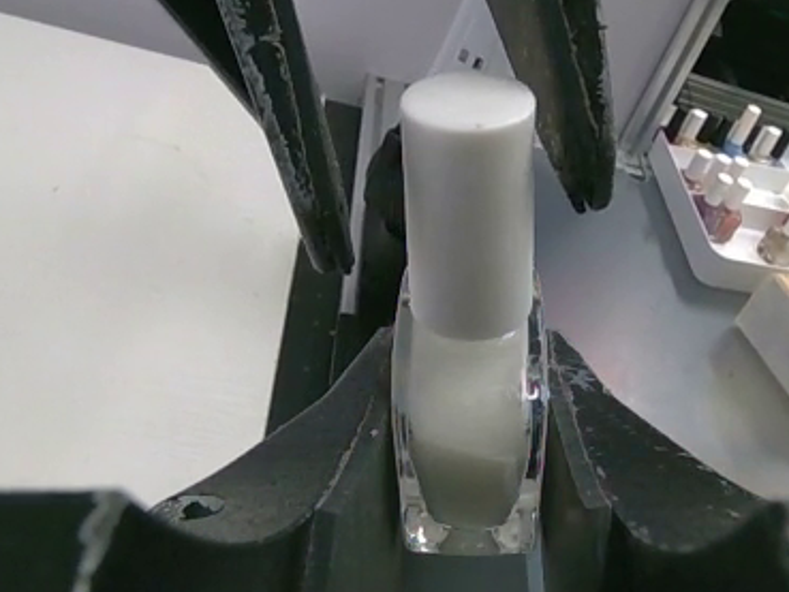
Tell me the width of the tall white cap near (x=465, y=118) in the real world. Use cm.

1.5

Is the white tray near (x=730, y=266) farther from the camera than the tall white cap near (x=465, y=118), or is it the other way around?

white tray

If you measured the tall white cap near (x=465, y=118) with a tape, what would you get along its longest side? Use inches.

1.4

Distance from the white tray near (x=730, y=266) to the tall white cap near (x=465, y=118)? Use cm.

72.3

